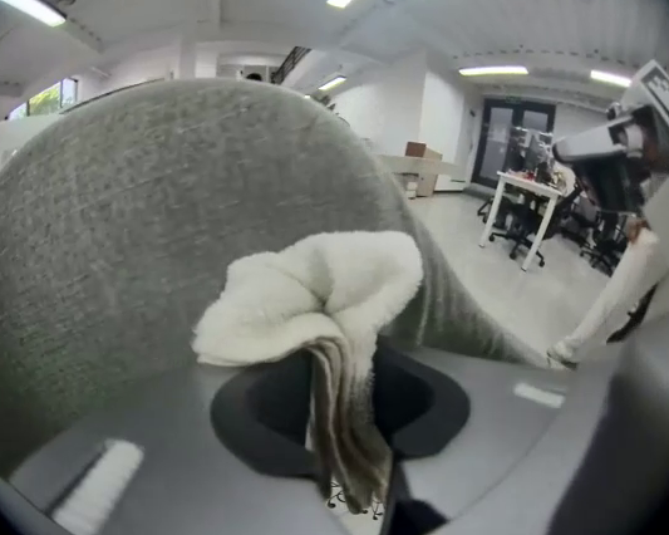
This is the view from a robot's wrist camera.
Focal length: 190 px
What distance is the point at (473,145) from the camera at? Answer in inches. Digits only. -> 148.1
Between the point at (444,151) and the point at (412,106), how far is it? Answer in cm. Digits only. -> 127.8
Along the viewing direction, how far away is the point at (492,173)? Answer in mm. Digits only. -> 3913
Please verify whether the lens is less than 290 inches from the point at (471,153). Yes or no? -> Yes.
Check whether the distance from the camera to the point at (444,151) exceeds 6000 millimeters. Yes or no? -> No.
